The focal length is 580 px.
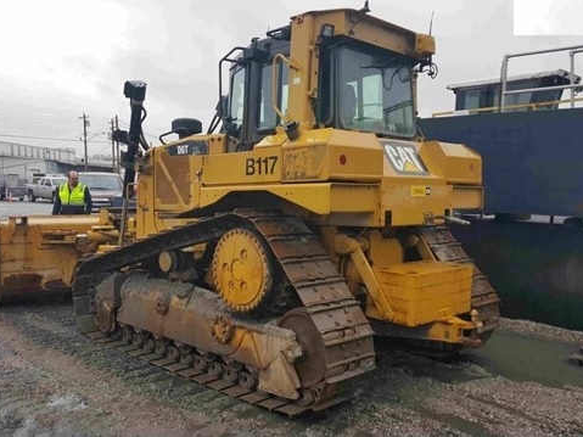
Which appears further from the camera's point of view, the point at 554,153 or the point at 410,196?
the point at 554,153

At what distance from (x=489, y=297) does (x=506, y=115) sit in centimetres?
300

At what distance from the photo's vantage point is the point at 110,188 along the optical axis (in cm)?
1797

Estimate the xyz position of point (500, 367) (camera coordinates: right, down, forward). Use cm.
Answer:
(201, 143, 568)

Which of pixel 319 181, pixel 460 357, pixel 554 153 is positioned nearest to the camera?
pixel 319 181

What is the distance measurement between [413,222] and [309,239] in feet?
2.72

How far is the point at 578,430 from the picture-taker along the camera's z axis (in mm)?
4217

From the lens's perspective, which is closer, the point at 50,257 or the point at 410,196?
the point at 410,196

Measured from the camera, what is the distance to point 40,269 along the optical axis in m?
7.84

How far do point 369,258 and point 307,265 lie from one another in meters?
0.79

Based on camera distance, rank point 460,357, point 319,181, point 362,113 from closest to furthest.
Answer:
1. point 319,181
2. point 362,113
3. point 460,357

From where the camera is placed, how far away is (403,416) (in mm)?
4372

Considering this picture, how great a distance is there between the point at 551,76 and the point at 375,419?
8.54 m

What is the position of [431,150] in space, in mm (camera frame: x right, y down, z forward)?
(1259, -615, 5287)

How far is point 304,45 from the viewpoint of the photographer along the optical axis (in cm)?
466

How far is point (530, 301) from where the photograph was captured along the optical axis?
744 centimetres

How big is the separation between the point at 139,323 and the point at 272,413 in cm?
210

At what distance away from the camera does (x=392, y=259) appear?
5172 millimetres

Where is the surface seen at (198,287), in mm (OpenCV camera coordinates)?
(-883, 661, 5488)

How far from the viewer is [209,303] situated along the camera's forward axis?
519 centimetres

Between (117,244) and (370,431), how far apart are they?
4724 millimetres

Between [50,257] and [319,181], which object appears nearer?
[319,181]

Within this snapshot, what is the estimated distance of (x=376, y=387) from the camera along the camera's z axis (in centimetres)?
498
